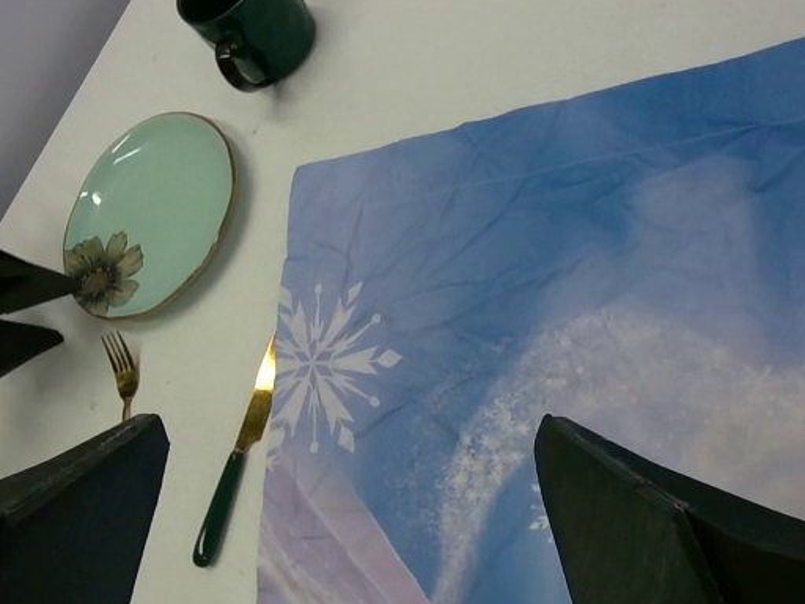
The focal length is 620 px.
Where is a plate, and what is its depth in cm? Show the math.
Position in the image: (148, 219)
Endpoints: (99, 316), (199, 117)
Size in pixels = √((199 - 99)² + (316 - 117)²) = 223 px
Real size ≈ 19.8 cm
Distance = focal length · real size / size in pixels = 620 · 19.8 / 223 = 55.0 cm
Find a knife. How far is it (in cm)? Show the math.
Position in the image: (214, 529)
Endpoints: (200, 567), (275, 363)
Size in pixels = √((275 - 200)² + (567 - 363)²) = 217 px
Real size ≈ 15.0 cm
Distance = focal length · real size / size in pixels = 620 · 15.0 / 217 = 42.9 cm
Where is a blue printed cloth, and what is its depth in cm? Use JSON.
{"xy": [623, 261], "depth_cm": 35.4}
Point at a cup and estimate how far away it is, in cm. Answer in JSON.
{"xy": [246, 10], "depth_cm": 46.6}
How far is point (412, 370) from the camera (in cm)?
39.6
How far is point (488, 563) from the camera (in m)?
0.341
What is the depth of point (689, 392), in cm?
31.9
